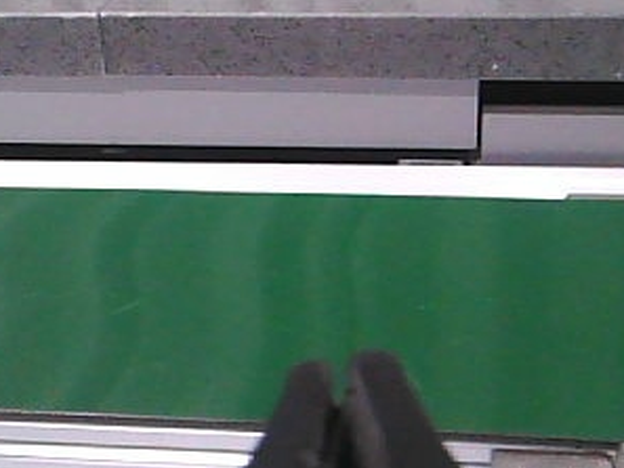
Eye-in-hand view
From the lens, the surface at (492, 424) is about 0.306 m away.
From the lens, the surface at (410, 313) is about 0.359 m away.
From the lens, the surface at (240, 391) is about 0.325 m away.
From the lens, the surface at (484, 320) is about 0.353 m away.
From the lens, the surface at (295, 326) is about 0.355 m away.
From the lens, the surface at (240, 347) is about 0.346 m away.
